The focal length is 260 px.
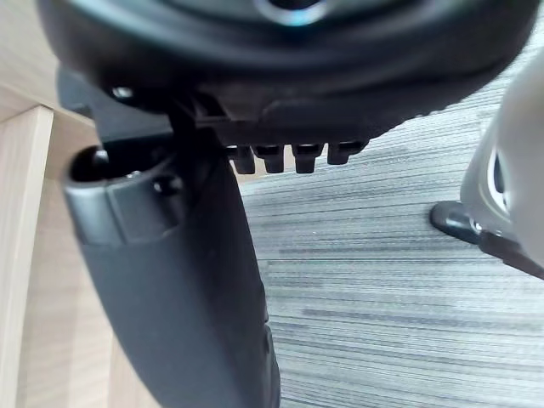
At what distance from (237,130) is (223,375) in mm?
62

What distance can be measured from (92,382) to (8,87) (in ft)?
2.37

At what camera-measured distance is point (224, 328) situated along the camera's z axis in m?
0.06

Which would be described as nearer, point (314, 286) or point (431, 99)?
point (431, 99)

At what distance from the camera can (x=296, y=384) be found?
57.9cm

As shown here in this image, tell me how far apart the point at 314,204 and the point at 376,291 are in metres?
0.24

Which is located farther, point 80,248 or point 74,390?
point 74,390

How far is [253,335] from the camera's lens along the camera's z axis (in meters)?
0.07

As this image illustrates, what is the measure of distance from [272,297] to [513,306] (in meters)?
0.48

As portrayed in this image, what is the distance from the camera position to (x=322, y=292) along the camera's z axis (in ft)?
1.95

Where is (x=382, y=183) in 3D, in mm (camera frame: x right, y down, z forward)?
(242, -53, 586)

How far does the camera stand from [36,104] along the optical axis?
31.3 centimetres

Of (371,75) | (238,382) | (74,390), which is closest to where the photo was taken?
(371,75)

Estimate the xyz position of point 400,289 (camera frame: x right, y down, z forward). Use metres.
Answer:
(0.257, 0.173, 0.533)

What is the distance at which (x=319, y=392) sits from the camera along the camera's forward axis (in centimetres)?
55.7

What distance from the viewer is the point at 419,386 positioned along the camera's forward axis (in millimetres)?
490

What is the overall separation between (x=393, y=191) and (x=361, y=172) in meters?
0.08

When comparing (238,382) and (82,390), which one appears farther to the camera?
(82,390)

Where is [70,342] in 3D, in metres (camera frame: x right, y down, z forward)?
(-0.493, 0.327, 0.604)

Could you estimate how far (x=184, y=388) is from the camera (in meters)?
0.06

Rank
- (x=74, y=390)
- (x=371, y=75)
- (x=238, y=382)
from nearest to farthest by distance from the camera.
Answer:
1. (x=371, y=75)
2. (x=238, y=382)
3. (x=74, y=390)

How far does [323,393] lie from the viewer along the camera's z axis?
21.80 inches
